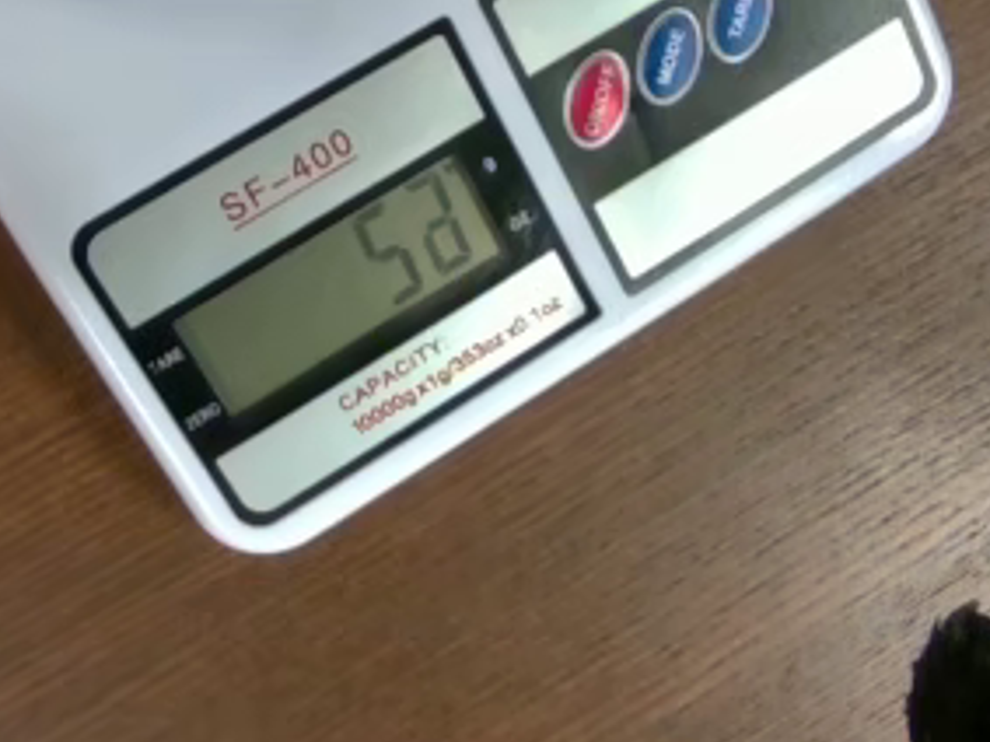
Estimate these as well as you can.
Operator: Along its longest axis, how long is the display at (411, 243) (centimetres)?
Robot: It measures roughly 5.1 cm.
Operator: 4 cm wide hole, the display at (411, 243) pass or not
Yes or no?
Robot: Yes
Operator: how far between the display at (411, 243) and the scale at (393, 85)
[centimetres]
Robot: My estimate is 2.5 cm.
